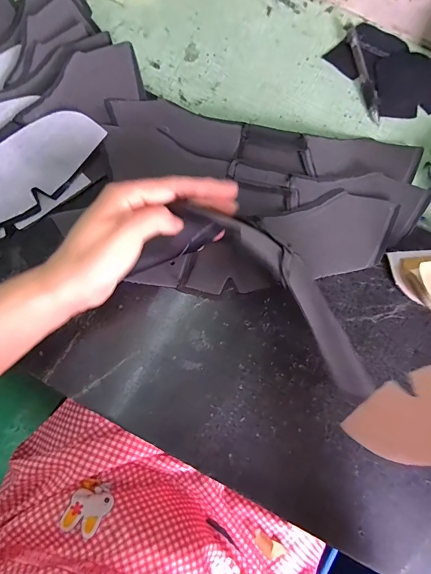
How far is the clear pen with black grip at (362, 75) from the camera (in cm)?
40.5
